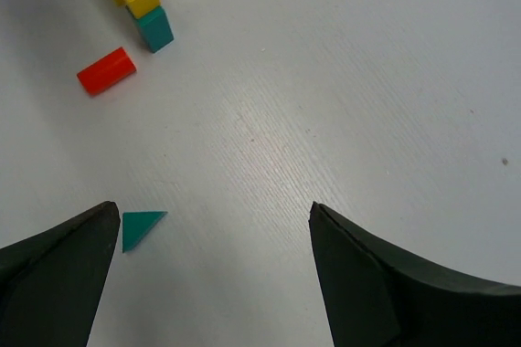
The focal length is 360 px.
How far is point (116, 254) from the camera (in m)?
0.329
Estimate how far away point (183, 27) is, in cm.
35.3
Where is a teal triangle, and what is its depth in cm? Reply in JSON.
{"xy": [138, 223], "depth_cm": 31.0}
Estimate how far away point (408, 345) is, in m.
0.070
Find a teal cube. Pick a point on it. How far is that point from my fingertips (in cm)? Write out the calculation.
Where the fingertips would meet: at (213, 211), depth ≈ 14.9 cm
Teal cube: at (154, 28), depth ≈ 31.6 cm
Forward = object depth - fingertip depth = 31.6 - 14.9 = 16.7 cm
Right of the fingertips ≈ -6.0 cm
Down from the fingertips ≈ -14.3 cm
Straight-line distance = √(forward² + right² + down²) = √(16.7² + (-6.0)² + (-14.3)²) = 22.8 cm
